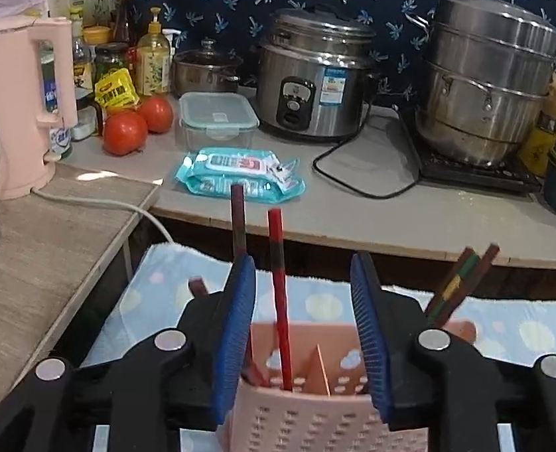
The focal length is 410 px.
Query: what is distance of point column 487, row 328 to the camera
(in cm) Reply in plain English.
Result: From where the picture was taken, point column 487, row 328 is about 48.3 cm away.
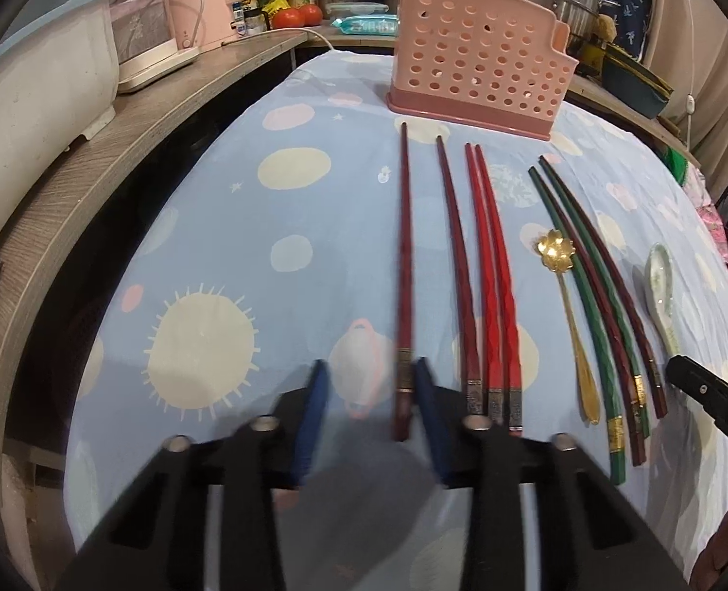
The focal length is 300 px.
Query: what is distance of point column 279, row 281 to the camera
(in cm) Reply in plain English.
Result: From where the picture was taken, point column 279, row 281 is about 14.9 cm away.
